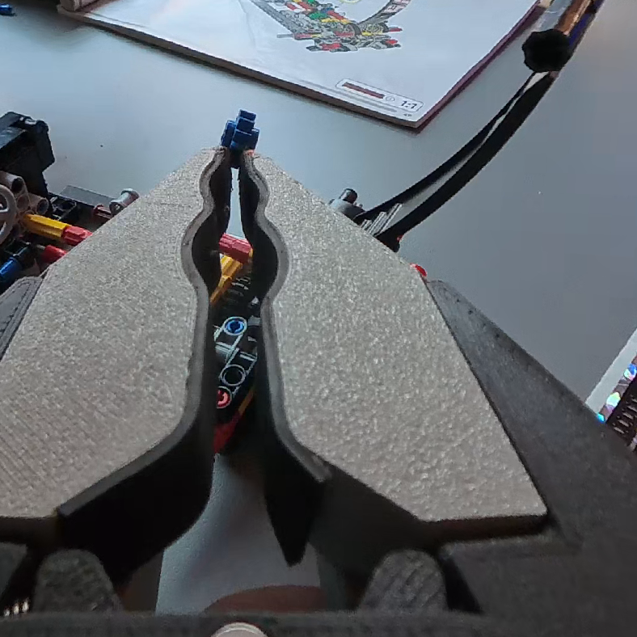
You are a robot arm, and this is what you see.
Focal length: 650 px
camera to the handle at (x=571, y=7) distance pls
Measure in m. 0.134 meters
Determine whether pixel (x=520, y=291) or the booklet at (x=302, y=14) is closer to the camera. pixel (x=520, y=291)
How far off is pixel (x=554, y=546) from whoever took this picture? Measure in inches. 2.8 inches
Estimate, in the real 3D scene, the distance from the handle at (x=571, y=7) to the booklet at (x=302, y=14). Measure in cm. 29.7 centimeters
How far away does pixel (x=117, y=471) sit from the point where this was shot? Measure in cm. 6.9 centimeters
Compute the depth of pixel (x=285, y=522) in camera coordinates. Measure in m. 0.082 meters
